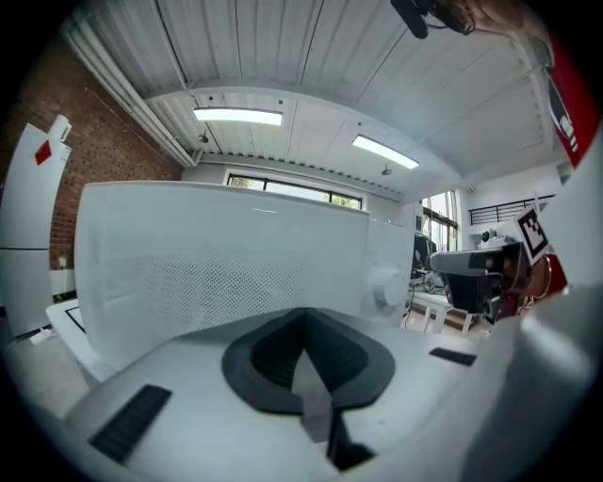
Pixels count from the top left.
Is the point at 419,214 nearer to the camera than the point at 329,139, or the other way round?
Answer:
the point at 329,139
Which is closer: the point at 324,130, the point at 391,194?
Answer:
the point at 324,130
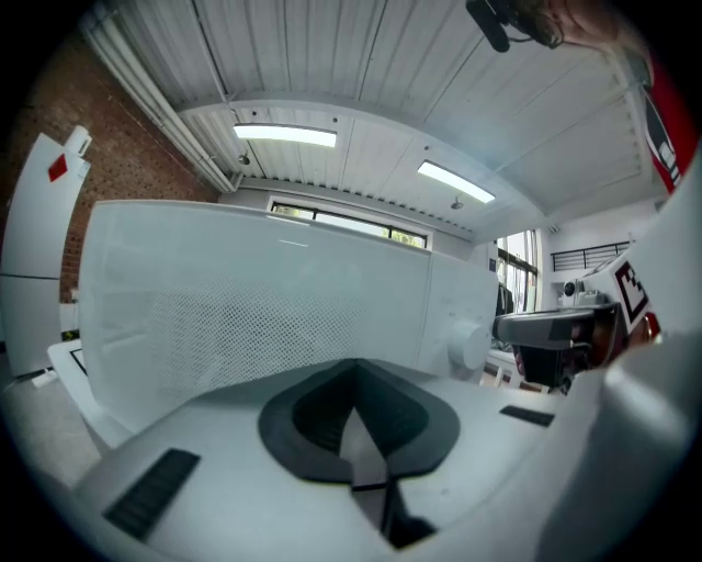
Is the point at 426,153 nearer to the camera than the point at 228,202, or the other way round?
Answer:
the point at 426,153
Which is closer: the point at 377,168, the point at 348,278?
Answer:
the point at 348,278
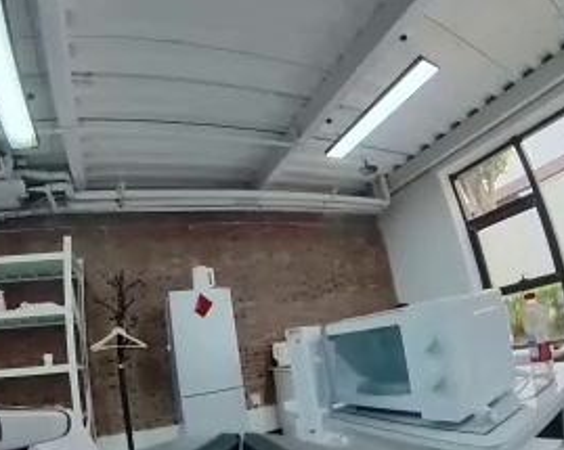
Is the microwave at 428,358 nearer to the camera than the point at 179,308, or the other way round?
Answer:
the microwave at 428,358
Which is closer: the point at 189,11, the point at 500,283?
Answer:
the point at 189,11
